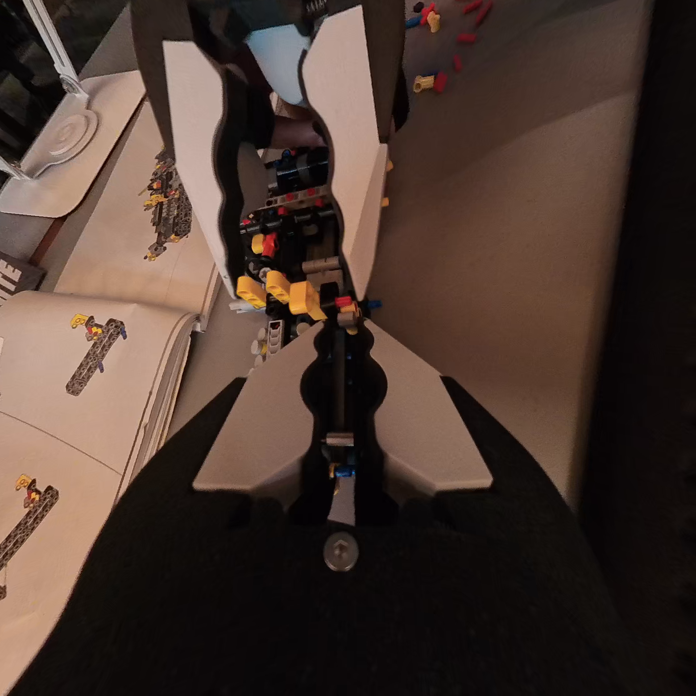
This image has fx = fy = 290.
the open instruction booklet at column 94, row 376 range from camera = 22.5 centimeters
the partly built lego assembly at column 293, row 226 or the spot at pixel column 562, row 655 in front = the spot at pixel column 562, row 655
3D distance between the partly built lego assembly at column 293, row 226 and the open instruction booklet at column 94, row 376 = 19.3 centimeters
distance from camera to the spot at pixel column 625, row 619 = 10.6 centimeters
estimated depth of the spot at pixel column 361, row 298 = 14.2 centimeters
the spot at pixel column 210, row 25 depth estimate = 10.8 centimeters
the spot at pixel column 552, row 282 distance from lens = 16.6 centimeters
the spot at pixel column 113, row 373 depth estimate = 22.0 centimeters
